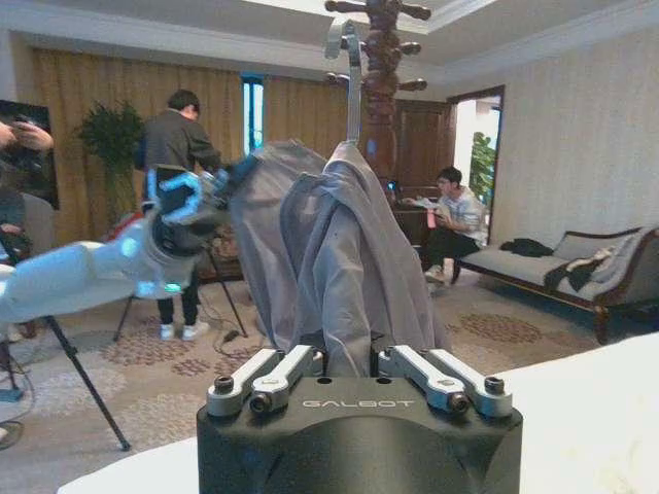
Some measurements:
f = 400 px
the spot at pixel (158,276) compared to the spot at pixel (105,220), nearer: spot at pixel (158,276)
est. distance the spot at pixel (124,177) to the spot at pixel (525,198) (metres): 4.22
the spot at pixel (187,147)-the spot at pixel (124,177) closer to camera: spot at pixel (187,147)
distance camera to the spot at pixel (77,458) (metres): 1.58
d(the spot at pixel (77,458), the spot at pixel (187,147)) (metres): 1.82
